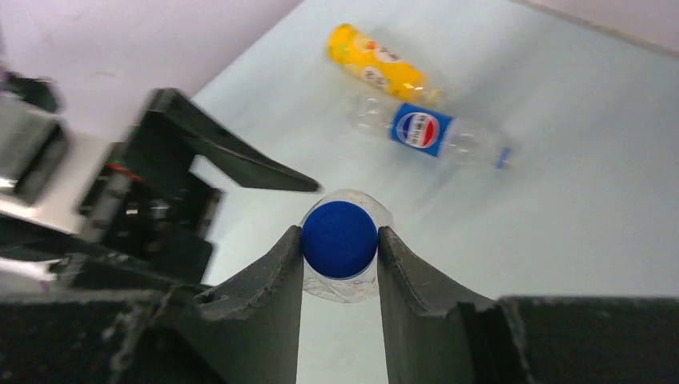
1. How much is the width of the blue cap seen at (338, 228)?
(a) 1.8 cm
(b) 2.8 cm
b
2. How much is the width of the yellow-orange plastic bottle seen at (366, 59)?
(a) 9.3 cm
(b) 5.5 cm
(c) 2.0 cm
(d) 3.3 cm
b
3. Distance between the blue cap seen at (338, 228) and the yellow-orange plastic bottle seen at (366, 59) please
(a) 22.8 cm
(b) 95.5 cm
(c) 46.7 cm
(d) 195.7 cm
c
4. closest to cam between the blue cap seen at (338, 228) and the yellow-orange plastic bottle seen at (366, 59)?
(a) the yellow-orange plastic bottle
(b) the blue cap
b
